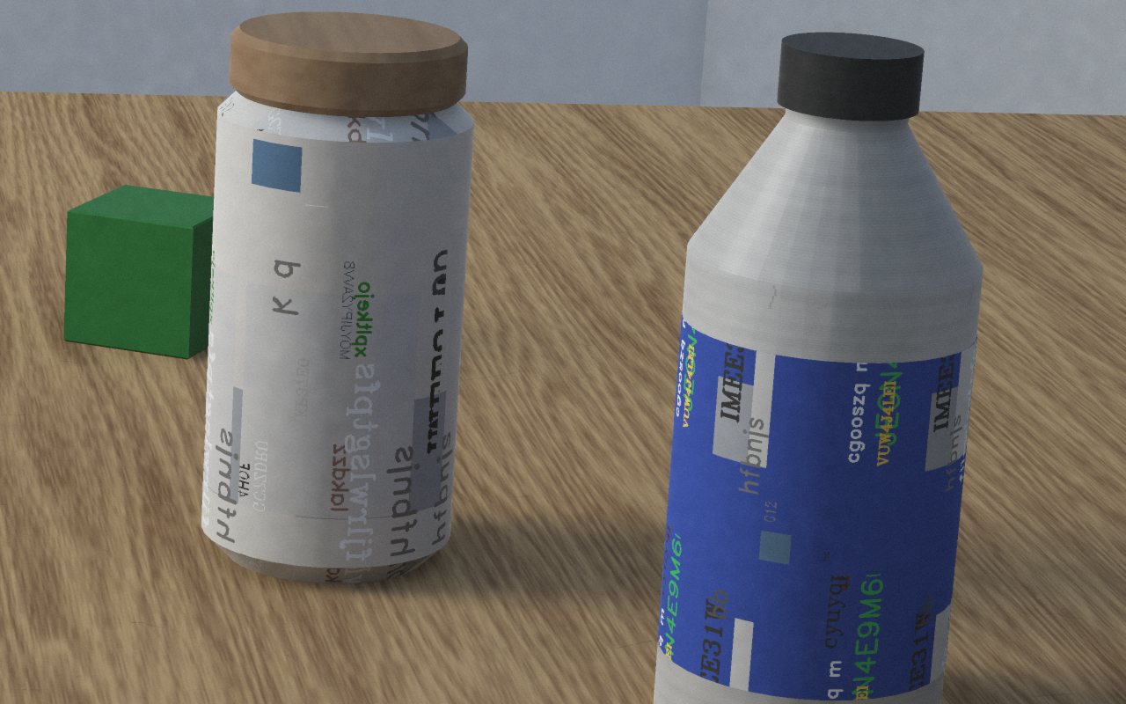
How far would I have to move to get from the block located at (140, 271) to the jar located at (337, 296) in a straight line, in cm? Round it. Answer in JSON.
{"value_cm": 22}
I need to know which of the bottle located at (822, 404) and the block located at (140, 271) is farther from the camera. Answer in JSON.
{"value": "block"}
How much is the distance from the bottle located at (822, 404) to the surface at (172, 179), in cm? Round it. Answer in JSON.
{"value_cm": 56}
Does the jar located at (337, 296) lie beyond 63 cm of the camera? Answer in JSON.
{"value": true}
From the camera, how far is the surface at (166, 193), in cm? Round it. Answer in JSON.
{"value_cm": 107}
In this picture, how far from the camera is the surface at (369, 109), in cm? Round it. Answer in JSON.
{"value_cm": 83}
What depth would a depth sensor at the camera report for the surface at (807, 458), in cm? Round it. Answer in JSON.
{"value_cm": 75}
